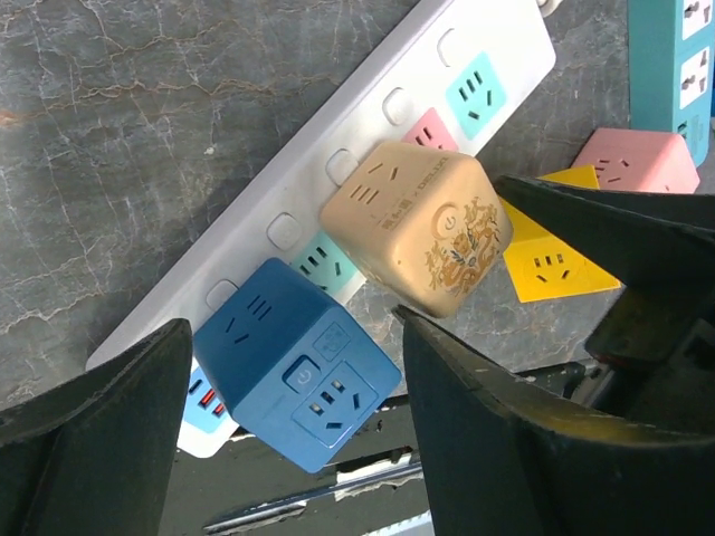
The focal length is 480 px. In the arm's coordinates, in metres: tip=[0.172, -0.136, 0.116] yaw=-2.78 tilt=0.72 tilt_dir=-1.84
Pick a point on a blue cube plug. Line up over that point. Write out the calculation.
Blue cube plug: pixel (295, 364)
Where the gripper would land: (214, 261)
Error right in the image ≈ 0.011 m
Error up in the image ≈ -0.027 m
Image right, in the arm's axes = (cos(yaw), sin(yaw)) = (cos(-2.78), sin(-2.78)) = (-0.935, -0.354)
Image up, in the arm's axes = (-sin(yaw), cos(yaw)) = (0.354, -0.935)
Move = error right * image right + error up * image up = 0.011 * (-0.935, -0.354) + (-0.027) * (0.354, -0.935) = (-0.020, 0.021) m
New position = tip + move = (0.172, -0.136) + (-0.020, 0.021) = (0.152, -0.115) m
Length of the move = sqrt((-0.020)^2 + 0.021^2) = 0.029 m
Lined up before the move (within 0.02 m)? 0.029 >= 0.02, so no
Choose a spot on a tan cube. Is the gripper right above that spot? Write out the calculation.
Tan cube: pixel (412, 223)
Where the gripper would land: (214, 261)
Error right in the image ≈ 0.063 m
Error up in the image ≈ 0.021 m
Image right, in the arm's axes = (cos(yaw), sin(yaw)) = (cos(-2.78), sin(-2.78)) = (-0.935, -0.354)
Image up, in the arm's axes = (-sin(yaw), cos(yaw)) = (0.354, -0.935)
Move = error right * image right + error up * image up = 0.063 * (-0.935, -0.354) + 0.021 * (0.354, -0.935) = (-0.051, -0.042) m
New position = tip + move = (0.172, -0.136) + (-0.051, -0.042) = (0.121, -0.178) m
Length of the move = sqrt((-0.051)^2 + (-0.042)^2) = 0.066 m
Lined up (within 0.02 m)? 0.066 >= 0.02, so no
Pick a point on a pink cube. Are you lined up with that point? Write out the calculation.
Pink cube: pixel (635, 162)
Where the gripper would land: (214, 261)
Error right in the image ≈ 0.290 m
Error up in the image ≈ 0.030 m
Image right, in the arm's axes = (cos(yaw), sin(yaw)) = (cos(-2.78), sin(-2.78)) = (-0.935, -0.354)
Image up, in the arm's axes = (-sin(yaw), cos(yaw)) = (0.354, -0.935)
Move = error right * image right + error up * image up = 0.290 * (-0.935, -0.354) + 0.030 * (0.354, -0.935) = (-0.261, -0.131) m
New position = tip + move = (0.172, -0.136) + (-0.261, -0.131) = (-0.089, -0.267) m
Length of the move = sqrt((-0.261)^2 + (-0.131)^2) = 0.292 m
Lined up (within 0.02 m)? 0.292 >= 0.02, so no
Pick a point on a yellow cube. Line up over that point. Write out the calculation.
Yellow cube: pixel (552, 262)
Where the gripper would land: (214, 261)
Error right in the image ≈ 0.202 m
Error up in the image ≈ -0.024 m
Image right, in the arm's axes = (cos(yaw), sin(yaw)) = (cos(-2.78), sin(-2.78)) = (-0.935, -0.354)
Image up, in the arm's axes = (-sin(yaw), cos(yaw)) = (0.354, -0.935)
Move = error right * image right + error up * image up = 0.202 * (-0.935, -0.354) + (-0.024) * (0.354, -0.935) = (-0.197, -0.049) m
New position = tip + move = (0.172, -0.136) + (-0.197, -0.049) = (-0.025, -0.185) m
Length of the move = sqrt((-0.197)^2 + (-0.049)^2) = 0.203 m
Lined up before the move (within 0.02 m)? 0.203 >= 0.02, so no
